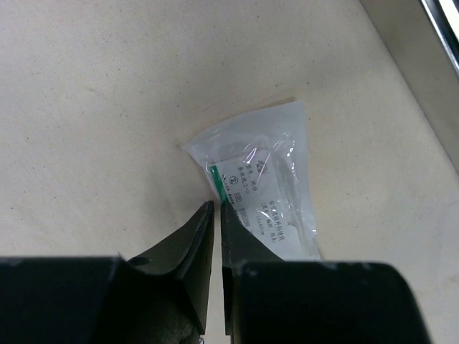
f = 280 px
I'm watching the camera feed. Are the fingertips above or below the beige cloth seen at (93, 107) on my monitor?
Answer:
below
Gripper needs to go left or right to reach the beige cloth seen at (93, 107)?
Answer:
left
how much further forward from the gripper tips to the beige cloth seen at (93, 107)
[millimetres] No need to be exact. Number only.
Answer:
21
